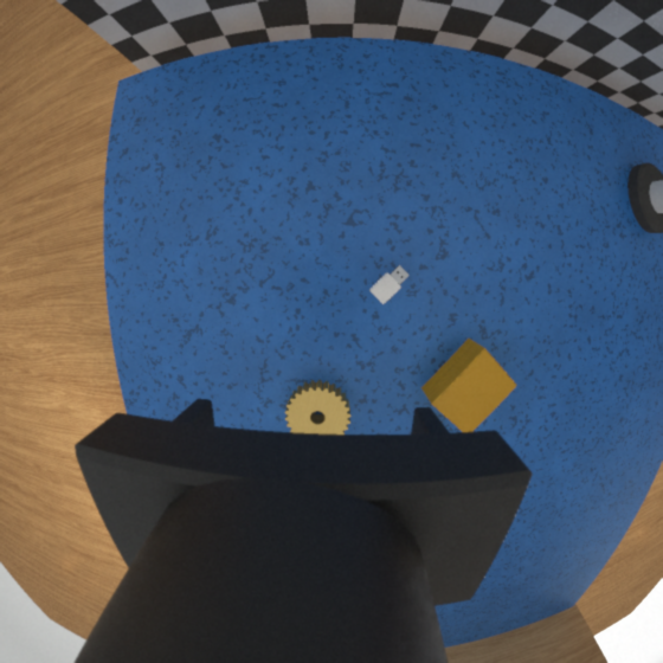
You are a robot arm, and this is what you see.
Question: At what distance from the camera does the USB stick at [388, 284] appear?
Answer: Approx. 10.4 inches

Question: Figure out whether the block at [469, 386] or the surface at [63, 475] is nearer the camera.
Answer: The block at [469, 386]

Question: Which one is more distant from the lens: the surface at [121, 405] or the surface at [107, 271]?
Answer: The surface at [121, 405]

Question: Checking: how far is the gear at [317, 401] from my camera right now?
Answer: Approx. 10.8 inches

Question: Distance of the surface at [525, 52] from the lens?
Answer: Approx. 9.3 inches

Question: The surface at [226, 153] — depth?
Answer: Approx. 9.7 inches

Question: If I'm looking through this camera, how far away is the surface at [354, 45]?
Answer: Approx. 8.7 inches

